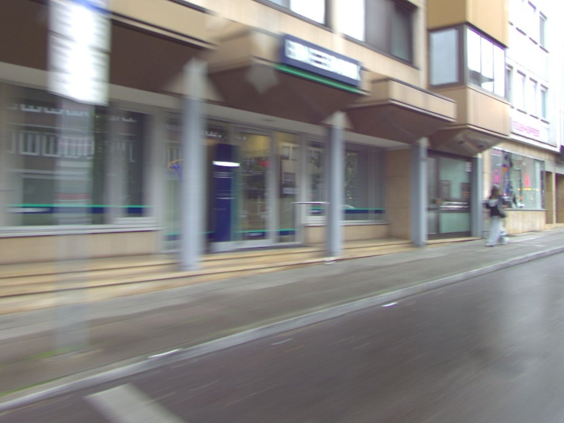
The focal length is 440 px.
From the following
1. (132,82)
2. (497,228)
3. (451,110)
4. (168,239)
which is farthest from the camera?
(497,228)

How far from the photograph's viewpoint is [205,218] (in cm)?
836

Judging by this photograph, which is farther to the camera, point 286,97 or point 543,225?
point 543,225

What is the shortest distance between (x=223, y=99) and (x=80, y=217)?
317 cm

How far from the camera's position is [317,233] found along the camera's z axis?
10.3m

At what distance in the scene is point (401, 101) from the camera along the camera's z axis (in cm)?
914

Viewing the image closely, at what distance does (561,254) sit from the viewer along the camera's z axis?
1163 centimetres

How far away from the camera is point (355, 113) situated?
948 cm

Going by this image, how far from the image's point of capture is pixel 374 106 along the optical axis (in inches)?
362

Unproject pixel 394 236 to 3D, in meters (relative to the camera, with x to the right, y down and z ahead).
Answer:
(3.03, 0.65, 12.36)

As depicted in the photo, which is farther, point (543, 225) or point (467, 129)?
point (543, 225)

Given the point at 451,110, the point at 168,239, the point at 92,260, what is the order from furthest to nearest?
the point at 451,110 > the point at 168,239 > the point at 92,260

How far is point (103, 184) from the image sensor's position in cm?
708

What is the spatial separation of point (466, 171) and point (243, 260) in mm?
9172

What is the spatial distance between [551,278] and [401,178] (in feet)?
15.1

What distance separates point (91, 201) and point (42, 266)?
158cm

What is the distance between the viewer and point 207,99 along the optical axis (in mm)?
6909

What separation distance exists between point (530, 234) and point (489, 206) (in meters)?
3.31

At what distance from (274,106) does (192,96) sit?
1.59m

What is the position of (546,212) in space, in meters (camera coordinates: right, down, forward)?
(10.57, 0.02, 18.67)

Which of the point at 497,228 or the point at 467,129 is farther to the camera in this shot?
the point at 497,228

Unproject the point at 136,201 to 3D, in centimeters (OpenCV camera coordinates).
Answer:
(-260, -18, 771)

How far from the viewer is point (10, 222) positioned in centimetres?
581
